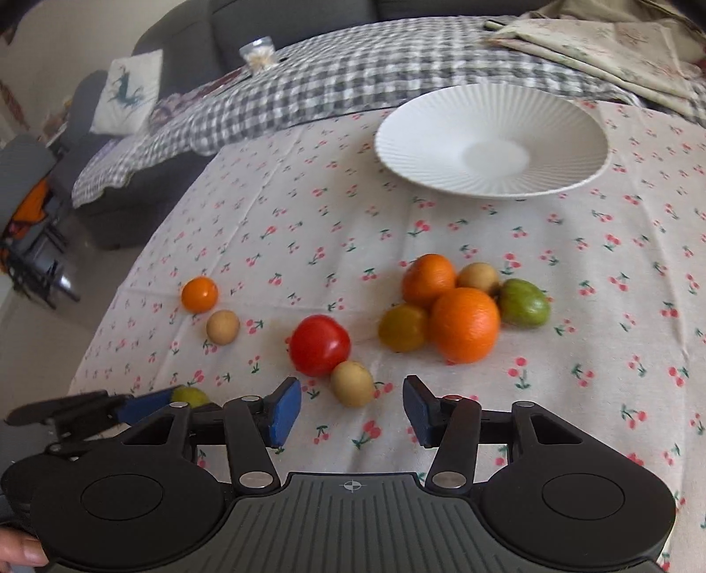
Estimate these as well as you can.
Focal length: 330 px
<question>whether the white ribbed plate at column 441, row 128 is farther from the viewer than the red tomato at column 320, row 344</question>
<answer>Yes.</answer>
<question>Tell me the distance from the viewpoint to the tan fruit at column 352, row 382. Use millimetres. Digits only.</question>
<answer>179</answer>
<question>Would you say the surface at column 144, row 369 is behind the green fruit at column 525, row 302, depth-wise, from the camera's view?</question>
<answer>Yes.</answer>
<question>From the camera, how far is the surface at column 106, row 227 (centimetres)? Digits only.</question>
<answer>103.6</answer>
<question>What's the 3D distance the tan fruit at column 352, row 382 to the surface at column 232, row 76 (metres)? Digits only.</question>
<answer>1.029</answer>
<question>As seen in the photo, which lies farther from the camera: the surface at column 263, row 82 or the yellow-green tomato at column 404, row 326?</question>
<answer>surface at column 263, row 82</answer>
